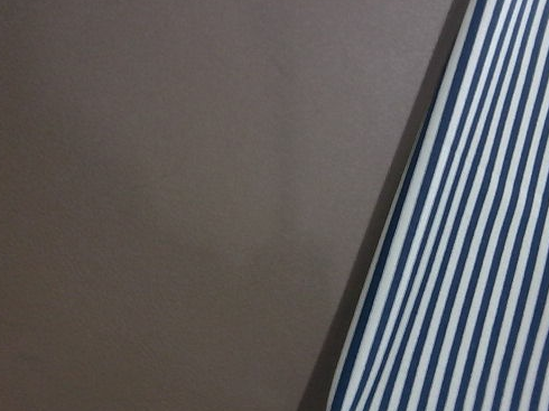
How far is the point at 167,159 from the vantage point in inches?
6.16

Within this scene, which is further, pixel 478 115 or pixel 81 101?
pixel 478 115

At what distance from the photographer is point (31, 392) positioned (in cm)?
14.7

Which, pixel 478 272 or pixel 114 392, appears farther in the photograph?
pixel 478 272

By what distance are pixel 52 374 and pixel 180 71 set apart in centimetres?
9.4

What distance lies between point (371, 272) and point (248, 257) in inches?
1.61

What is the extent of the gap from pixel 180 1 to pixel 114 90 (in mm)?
34

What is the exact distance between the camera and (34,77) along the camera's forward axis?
5.84 inches

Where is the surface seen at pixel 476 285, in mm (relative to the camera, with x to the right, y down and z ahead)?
(69, 27, 175)

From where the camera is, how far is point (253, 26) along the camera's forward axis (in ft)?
0.54

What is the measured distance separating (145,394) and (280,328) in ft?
0.14

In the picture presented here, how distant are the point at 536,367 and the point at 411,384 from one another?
4.7cm

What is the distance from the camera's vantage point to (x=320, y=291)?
0.17m

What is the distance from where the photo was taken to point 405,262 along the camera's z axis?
0.17m

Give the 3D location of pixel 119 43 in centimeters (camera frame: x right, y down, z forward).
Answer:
(-4.6, -4.8, 15.4)

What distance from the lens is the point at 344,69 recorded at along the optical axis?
16.9 cm

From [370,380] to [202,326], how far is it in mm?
56

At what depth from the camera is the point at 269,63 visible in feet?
0.54

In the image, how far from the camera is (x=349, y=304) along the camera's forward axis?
0.17 m

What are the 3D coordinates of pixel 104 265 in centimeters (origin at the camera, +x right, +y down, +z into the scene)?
(-4.8, 1.7, 15.2)

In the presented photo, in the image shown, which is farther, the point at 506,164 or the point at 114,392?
the point at 506,164
